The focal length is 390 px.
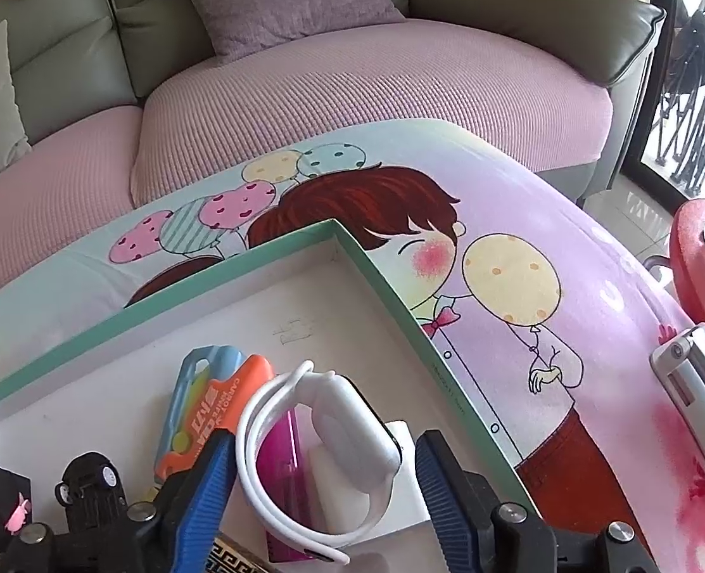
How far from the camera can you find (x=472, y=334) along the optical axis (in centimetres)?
19.1

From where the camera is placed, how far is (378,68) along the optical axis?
483 mm

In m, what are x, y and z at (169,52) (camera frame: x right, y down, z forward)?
(-0.377, -0.524, 0.669)

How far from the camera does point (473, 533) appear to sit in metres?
0.066

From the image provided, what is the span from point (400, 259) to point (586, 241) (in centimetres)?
13.3

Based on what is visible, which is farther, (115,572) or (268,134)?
(268,134)

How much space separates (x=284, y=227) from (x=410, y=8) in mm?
908

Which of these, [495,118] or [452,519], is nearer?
[452,519]

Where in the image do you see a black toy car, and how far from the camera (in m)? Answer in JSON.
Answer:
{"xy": [91, 490], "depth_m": 0.130}

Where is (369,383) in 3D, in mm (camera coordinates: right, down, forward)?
(8, 46, 183)

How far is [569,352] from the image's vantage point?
177mm

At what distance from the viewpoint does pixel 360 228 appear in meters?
0.250

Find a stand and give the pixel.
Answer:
(702,405)

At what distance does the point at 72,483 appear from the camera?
132mm

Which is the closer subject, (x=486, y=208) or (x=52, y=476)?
(x=52, y=476)

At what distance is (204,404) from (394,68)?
19.51 inches

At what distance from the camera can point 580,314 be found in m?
0.193

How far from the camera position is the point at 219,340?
0.206 metres

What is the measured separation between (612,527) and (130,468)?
20.4 cm

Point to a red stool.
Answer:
(693,248)

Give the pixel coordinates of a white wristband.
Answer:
[316, 445]
